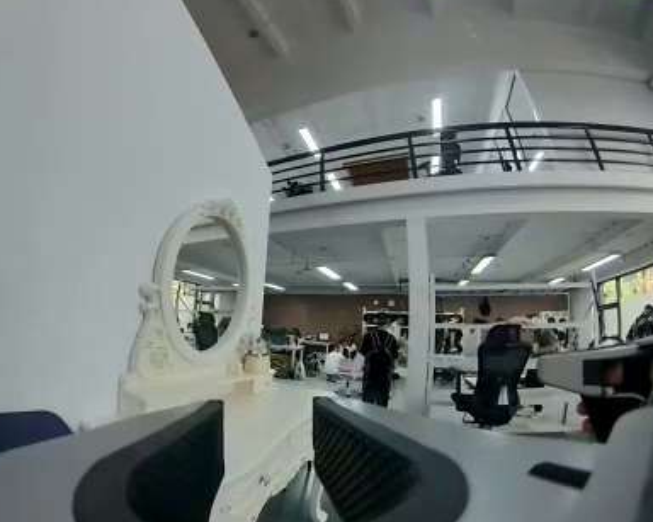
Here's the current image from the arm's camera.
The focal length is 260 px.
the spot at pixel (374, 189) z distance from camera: 10.6 ft.
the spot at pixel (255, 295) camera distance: 4.2 ft.
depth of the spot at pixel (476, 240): 12.2 ft.
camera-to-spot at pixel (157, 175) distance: 2.5 ft.
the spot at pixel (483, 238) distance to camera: 12.0 ft.
